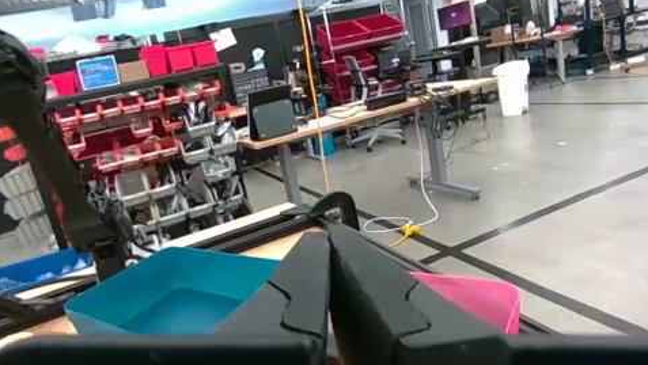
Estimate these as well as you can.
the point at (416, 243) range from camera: 2580 millimetres
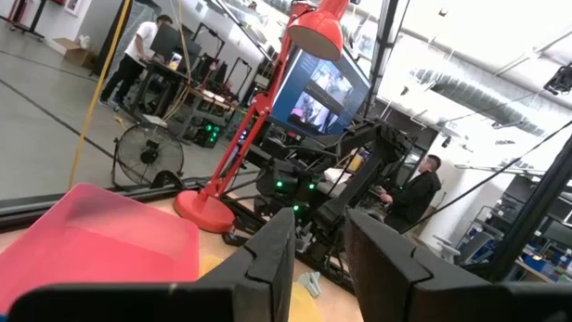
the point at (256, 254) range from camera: 70 millimetres
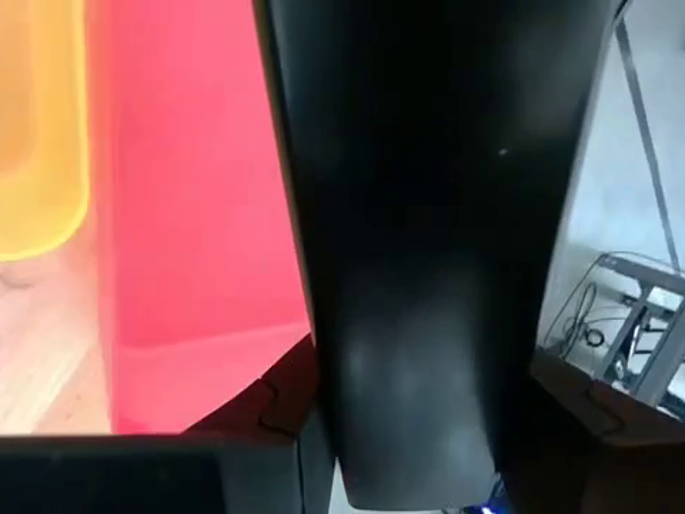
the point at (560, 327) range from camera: 2326 millimetres
